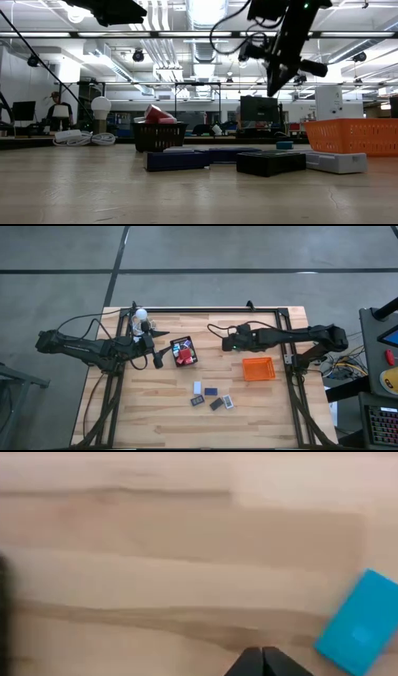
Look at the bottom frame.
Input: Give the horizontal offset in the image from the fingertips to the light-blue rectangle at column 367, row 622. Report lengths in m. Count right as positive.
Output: +0.072
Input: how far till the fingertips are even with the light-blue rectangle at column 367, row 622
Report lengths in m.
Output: 0.103
